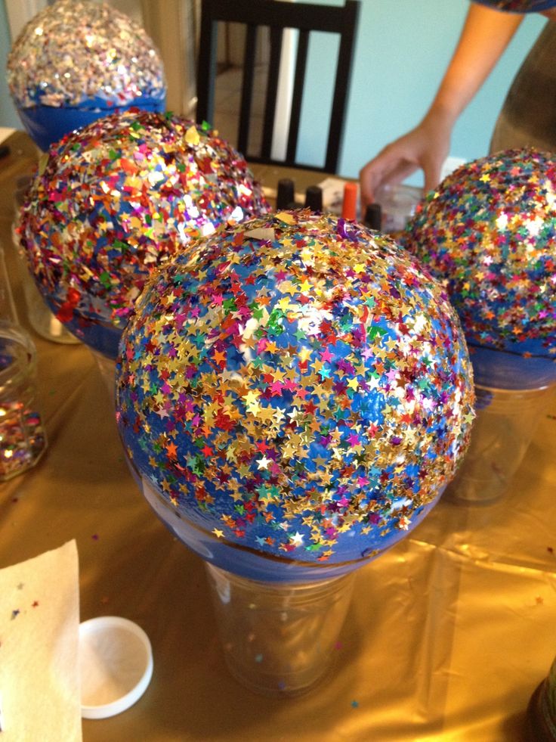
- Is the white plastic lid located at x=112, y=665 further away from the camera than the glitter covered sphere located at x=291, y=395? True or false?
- True
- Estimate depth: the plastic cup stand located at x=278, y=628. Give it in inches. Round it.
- The camera is 24 inches from the plastic cup stand located at x=278, y=628.
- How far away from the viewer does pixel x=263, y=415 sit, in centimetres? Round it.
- 44 centimetres or so.
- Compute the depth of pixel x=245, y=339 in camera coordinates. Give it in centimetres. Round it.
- Somewhere near 45 centimetres.
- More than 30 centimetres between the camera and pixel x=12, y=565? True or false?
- True
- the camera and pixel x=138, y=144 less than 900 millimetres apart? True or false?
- True
